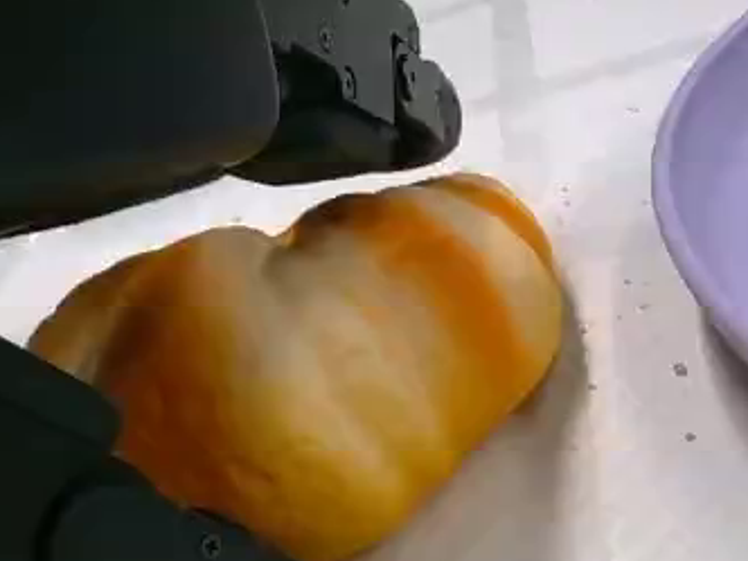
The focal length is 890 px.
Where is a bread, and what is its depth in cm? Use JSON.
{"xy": [316, 361], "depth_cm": 13.4}
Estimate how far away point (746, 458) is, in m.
0.135
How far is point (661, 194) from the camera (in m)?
0.150
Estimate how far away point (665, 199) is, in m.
0.149
